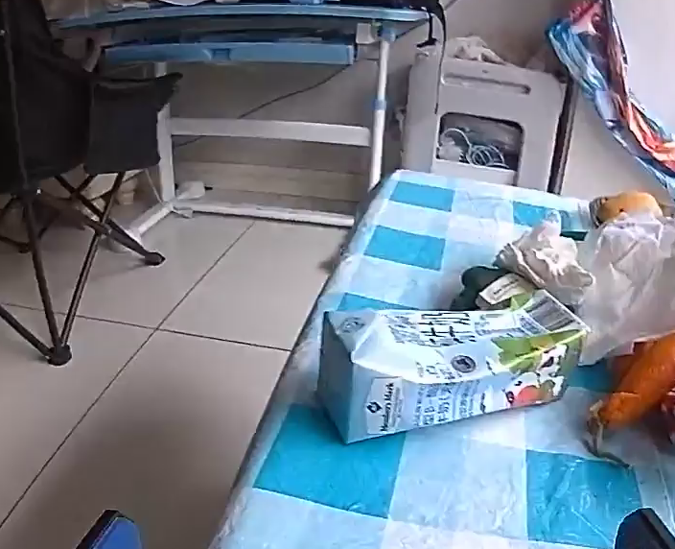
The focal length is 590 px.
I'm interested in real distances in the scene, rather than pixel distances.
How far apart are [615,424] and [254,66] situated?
151.2 cm

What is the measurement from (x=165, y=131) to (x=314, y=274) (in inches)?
23.93

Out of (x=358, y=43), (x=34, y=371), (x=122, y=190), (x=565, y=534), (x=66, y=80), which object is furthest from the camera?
(x=122, y=190)

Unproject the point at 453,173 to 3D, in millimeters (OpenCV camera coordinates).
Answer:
(273, -246, 1387)

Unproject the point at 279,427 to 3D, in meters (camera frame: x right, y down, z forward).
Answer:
(-0.026, 0.067, 0.256)

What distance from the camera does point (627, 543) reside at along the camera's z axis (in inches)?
3.81

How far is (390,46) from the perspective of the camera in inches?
54.06

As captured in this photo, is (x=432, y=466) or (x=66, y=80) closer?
(x=432, y=466)

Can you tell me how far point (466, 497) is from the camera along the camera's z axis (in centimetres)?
22.4

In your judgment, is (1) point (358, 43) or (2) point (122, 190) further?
(2) point (122, 190)

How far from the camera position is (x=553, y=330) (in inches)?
10.66

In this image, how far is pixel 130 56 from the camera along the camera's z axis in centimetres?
120.7

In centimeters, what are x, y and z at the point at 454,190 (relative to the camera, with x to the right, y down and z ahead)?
(11.1, -8.1, 55.3)

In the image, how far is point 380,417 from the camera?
0.788ft

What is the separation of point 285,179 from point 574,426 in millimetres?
1510

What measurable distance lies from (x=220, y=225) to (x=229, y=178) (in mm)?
253

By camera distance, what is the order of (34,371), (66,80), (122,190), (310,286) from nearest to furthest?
1. (66,80)
2. (34,371)
3. (310,286)
4. (122,190)

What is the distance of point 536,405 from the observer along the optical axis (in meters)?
0.279

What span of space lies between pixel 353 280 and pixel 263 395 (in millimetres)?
613

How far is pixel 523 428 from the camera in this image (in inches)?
10.38

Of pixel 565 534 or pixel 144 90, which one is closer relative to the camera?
pixel 565 534

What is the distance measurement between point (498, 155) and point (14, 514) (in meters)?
1.238

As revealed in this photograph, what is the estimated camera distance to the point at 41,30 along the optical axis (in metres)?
0.777
